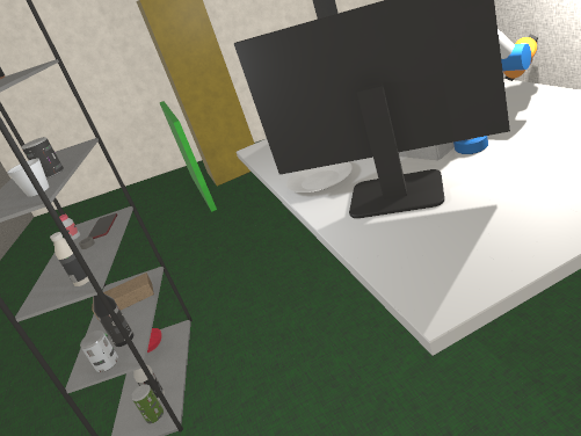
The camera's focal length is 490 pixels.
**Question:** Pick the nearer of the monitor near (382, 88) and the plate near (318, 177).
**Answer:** monitor

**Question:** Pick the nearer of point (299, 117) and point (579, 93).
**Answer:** point (299, 117)

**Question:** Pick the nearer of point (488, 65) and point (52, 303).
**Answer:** point (488, 65)

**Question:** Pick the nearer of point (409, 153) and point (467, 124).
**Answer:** point (467, 124)

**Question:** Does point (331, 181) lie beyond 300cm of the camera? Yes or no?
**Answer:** no

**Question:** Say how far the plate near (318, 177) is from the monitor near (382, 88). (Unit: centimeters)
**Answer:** 42

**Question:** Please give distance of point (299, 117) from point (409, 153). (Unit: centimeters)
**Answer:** 37

